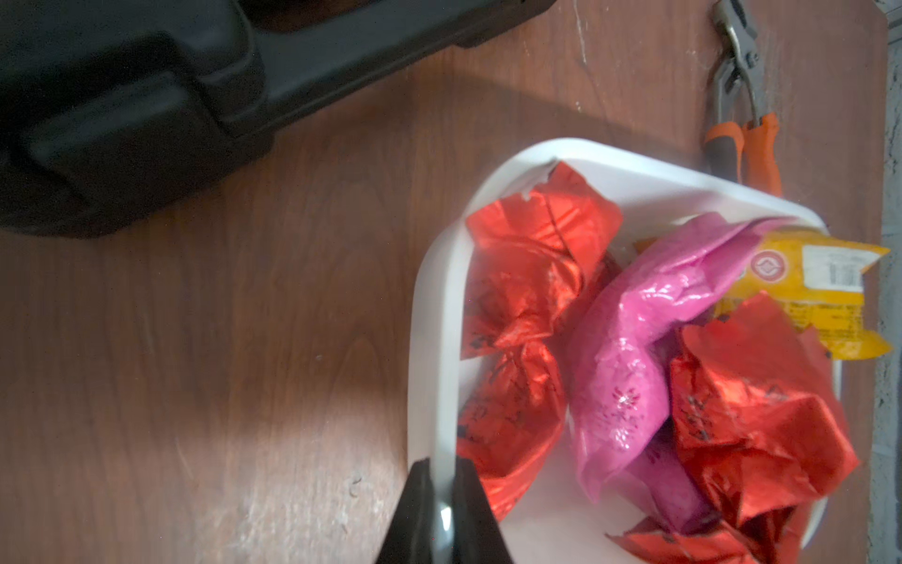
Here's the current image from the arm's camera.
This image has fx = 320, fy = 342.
Turn this photo upside down. Is the gripper then to the right or left of the pliers at pixel 734,144?
[a] left
[b] right
Answer: [b]
After a horizontal flip of this frame, like a selfie preview, where would the pliers at pixel 734,144 appear: right or left?
[a] right
[b] left
Answer: [b]
